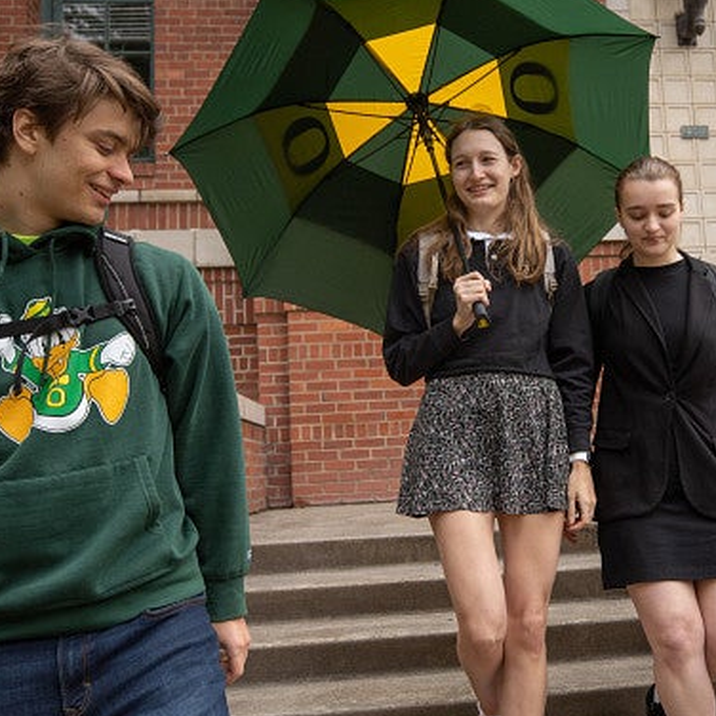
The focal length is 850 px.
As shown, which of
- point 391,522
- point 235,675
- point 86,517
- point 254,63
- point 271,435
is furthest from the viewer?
point 271,435

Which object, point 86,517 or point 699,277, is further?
point 699,277

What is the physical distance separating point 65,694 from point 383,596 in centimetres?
260

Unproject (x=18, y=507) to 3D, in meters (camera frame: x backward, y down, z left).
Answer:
(-1.41, 0.26, 0.58)

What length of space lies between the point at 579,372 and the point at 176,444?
4.54ft

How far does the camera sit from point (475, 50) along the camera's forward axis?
3.04 meters

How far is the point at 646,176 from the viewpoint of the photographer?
2703mm

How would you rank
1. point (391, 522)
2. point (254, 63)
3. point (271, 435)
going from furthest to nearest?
1. point (271, 435)
2. point (391, 522)
3. point (254, 63)

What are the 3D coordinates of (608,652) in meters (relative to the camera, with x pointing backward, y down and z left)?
(-3.62, 1.27, -1.08)

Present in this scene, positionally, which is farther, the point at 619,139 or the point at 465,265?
the point at 619,139

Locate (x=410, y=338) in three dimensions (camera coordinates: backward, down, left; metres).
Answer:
(-2.59, -0.06, -0.16)

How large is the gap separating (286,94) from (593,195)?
1134 mm

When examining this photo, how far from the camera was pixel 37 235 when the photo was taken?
5.46 feet

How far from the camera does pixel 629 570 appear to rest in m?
2.53

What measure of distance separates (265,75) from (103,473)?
1.90m

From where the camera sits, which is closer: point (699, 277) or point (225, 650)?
point (225, 650)

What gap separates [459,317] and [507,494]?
53cm

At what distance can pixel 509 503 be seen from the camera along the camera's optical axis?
2439 mm

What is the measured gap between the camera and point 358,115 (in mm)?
3117

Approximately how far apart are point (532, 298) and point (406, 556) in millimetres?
2124

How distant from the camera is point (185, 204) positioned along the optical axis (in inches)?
274

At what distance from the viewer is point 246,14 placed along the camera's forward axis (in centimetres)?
779

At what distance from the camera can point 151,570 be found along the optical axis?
150 centimetres
